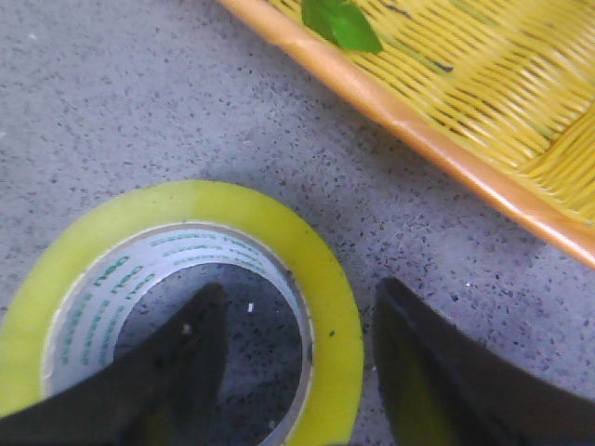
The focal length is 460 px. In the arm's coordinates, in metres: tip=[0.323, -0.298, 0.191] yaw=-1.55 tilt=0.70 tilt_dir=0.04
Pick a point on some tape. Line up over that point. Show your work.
Tape: pixel (165, 228)
Where the gripper would land: (294, 340)
Offset right in the image ≈ -0.043 m
Offset up in the image ≈ 0.035 m
Image right, in the arm's axes = (cos(yaw), sin(yaw)) = (cos(-1.55), sin(-1.55)) = (0.021, -1.000)
Image up, in the arm's axes = (-sin(yaw), cos(yaw)) = (1.000, 0.021)
Move = offset right × image right + offset up × image up = -0.043 × (0.021, -1.000) + 0.035 × (1.000, 0.021) = (0.034, 0.044) m
New position = tip + move = (0.323, -0.298) + (0.034, 0.044) = (0.357, -0.254) m
Distance to move = √(0.034² + 0.044²) = 0.056 m
Lined up to begin with (within 0.02 m)? 0.056 ≥ 0.02, so no
